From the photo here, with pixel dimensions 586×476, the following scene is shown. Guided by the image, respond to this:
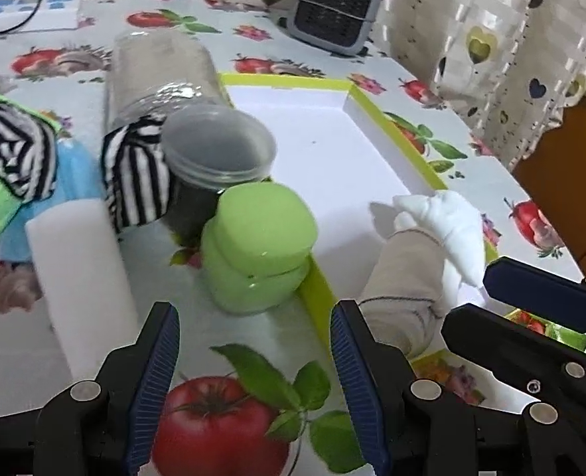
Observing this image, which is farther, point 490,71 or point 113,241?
point 490,71

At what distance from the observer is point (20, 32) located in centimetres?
36.8

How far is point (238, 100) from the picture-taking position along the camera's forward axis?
0.362 m

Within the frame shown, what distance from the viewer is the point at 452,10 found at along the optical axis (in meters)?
0.580

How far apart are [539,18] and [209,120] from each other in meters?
0.915

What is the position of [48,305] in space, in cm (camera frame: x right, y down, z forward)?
(-11.6, 3.4, 17.0)

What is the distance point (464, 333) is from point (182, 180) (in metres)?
0.161

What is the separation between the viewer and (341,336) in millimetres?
109

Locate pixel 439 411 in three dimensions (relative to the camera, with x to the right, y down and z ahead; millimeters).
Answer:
(30, 35, 74)

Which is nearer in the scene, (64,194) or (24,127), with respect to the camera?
(24,127)

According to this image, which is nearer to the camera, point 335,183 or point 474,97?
point 335,183

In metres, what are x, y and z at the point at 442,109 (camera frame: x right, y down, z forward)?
(0.207, -0.170, 0.513)

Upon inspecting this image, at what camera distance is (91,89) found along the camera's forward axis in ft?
1.067

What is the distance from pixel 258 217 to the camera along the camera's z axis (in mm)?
199

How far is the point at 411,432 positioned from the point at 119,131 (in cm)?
19.4

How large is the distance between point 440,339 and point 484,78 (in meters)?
0.740

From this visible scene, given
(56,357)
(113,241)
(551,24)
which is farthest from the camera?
(551,24)

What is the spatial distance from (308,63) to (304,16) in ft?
0.275

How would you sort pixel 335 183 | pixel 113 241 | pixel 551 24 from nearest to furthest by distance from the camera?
1. pixel 113 241
2. pixel 335 183
3. pixel 551 24

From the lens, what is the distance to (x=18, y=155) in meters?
0.194

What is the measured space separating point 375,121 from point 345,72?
0.542ft

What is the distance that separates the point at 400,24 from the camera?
67.7 cm

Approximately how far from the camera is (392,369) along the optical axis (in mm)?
89
